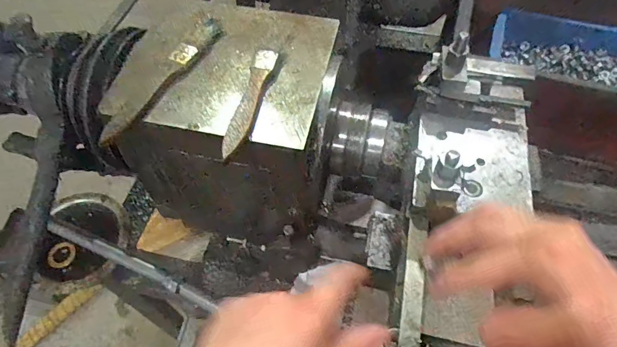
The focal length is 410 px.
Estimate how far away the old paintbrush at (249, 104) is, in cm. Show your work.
Edges: (269, 49), (227, 159)
Actual size across the view ≈ 9.4 cm
Size in the image = √((269 - 227)² + (159 - 49)²) = 118 px
Depth = focal length · actual size / size in the image = 410 · 9.4 / 118 = 32.7 cm
